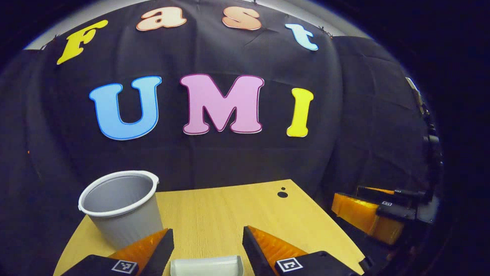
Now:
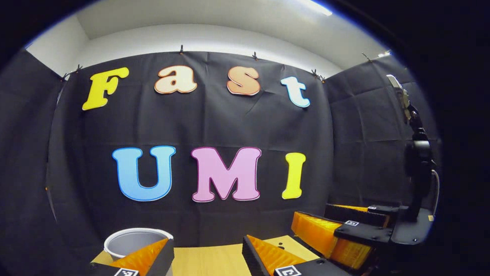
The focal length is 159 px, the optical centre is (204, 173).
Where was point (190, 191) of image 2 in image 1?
[180, 123]
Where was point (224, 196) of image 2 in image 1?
[220, 127]
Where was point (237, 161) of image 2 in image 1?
[235, 89]
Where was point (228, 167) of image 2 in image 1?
[224, 95]
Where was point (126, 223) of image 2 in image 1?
[109, 167]
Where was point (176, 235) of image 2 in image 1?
[166, 176]
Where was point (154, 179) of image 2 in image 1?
[138, 113]
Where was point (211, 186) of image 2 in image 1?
[204, 116]
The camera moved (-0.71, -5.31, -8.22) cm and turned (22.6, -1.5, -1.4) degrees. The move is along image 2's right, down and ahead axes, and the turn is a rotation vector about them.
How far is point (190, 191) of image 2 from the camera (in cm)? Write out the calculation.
Same point in image 1: (180, 123)
Lens distortion: too large to triangulate
Depth ≈ 57.3 cm
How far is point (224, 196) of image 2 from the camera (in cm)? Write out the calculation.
Same point in image 1: (220, 127)
Lens distortion: too large to triangulate
Depth ≈ 58.2 cm
